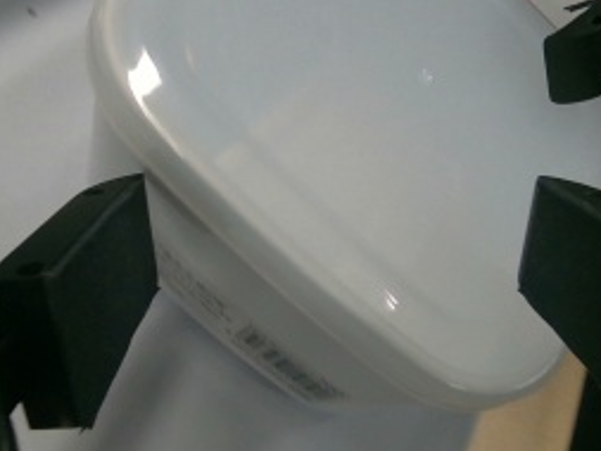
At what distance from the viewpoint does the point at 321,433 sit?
0.141 metres

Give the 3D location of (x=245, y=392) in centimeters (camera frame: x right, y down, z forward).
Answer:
(-1.5, 4.5, 13.9)

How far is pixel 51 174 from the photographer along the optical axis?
0.486ft

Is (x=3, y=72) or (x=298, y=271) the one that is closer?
(x=298, y=271)

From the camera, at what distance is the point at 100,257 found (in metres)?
0.080

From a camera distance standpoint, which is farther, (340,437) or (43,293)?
(340,437)

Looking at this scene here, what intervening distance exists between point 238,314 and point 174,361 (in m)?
0.028

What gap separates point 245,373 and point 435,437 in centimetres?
6.0

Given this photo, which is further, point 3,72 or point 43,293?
point 3,72

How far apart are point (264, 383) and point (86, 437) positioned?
0.151 feet

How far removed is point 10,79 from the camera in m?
0.158

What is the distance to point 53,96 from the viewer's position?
160mm

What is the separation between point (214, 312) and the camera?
12.7cm

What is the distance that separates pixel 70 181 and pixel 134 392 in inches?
2.49

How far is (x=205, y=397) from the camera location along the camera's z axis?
0.135m

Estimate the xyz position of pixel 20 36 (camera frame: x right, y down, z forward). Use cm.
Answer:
(-9.0, -6.1, 16.5)

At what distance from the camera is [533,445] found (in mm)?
163
